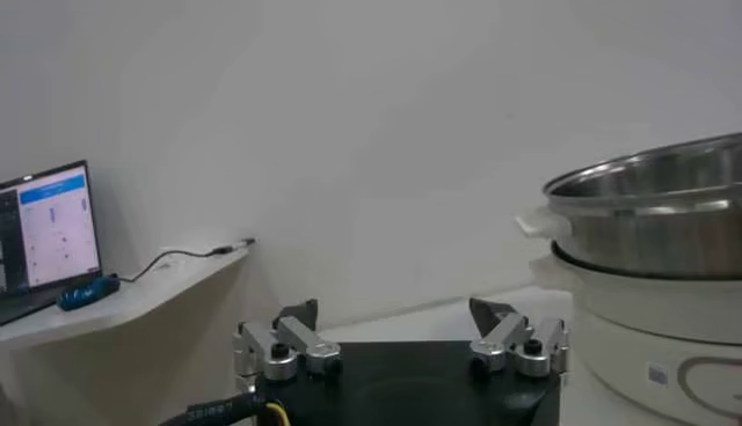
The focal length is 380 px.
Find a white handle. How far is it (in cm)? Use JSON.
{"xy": [542, 223], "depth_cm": 40.8}
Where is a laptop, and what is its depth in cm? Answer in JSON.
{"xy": [50, 255], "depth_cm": 79.5}
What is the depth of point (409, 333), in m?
0.661
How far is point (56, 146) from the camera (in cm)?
82.0
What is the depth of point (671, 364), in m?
0.326
